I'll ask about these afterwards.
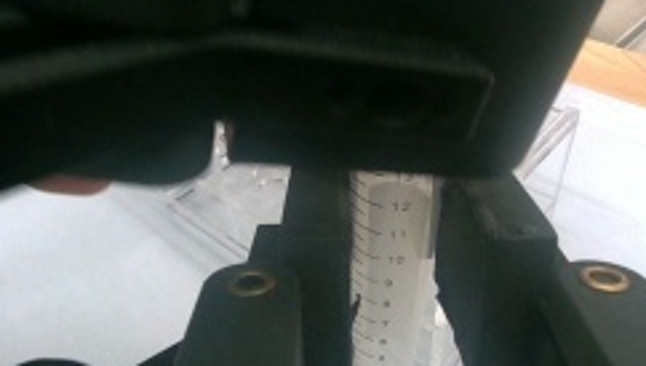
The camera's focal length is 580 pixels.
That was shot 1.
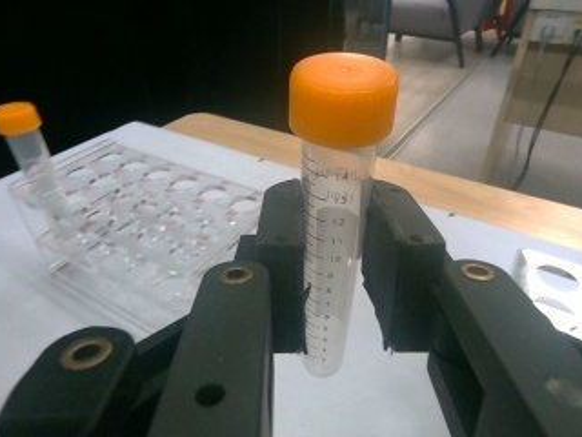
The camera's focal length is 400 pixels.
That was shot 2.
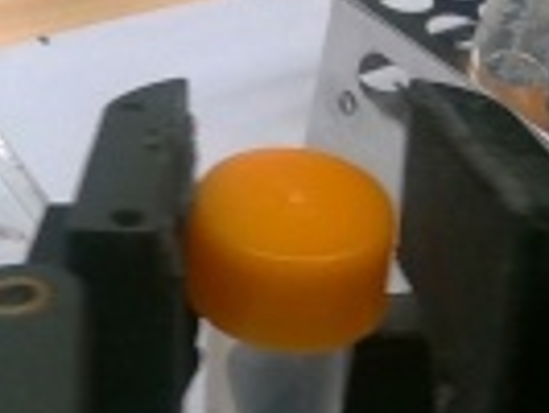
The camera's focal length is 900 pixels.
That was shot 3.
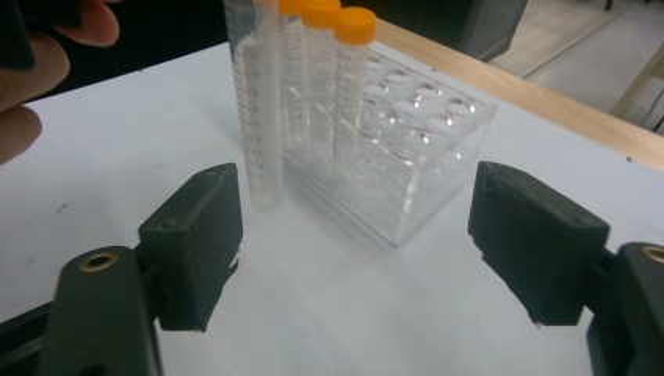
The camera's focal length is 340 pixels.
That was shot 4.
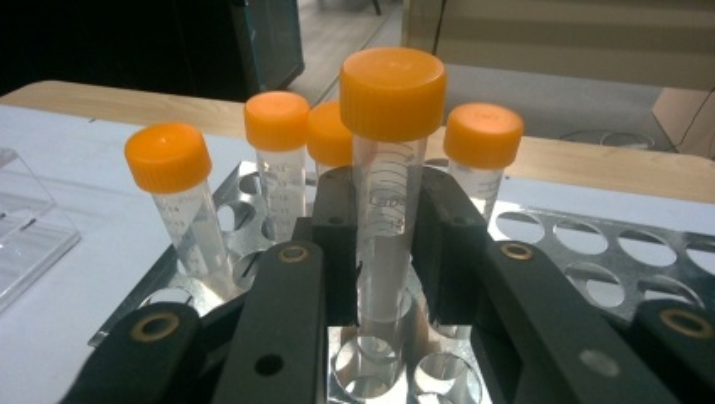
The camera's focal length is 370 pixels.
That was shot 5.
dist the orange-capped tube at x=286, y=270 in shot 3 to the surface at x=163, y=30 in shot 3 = 32.8 cm
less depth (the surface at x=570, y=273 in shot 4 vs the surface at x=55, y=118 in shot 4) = The surface at x=570, y=273 in shot 4
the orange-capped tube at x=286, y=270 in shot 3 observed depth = 8.7 cm
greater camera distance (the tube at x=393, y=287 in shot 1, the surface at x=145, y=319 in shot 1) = The surface at x=145, y=319 in shot 1
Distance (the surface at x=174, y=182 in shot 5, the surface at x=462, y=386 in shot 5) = 9.8 cm
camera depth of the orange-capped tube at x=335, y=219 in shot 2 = 8.4 cm
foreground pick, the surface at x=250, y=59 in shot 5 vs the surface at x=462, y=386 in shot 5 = The surface at x=462, y=386 in shot 5
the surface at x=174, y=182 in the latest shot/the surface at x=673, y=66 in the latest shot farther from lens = The surface at x=673, y=66 in the latest shot
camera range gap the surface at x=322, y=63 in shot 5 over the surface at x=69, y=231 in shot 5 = 203.5 cm
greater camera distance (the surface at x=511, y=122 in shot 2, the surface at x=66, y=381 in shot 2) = The surface at x=511, y=122 in shot 2
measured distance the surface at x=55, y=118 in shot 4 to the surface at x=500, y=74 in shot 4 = 47.4 cm
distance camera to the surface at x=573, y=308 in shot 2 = 15.9 cm
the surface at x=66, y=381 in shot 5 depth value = 17.7 cm
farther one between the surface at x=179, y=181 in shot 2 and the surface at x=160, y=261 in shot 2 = The surface at x=179, y=181 in shot 2
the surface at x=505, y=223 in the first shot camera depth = 8.6 cm
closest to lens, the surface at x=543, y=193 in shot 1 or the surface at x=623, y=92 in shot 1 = The surface at x=543, y=193 in shot 1
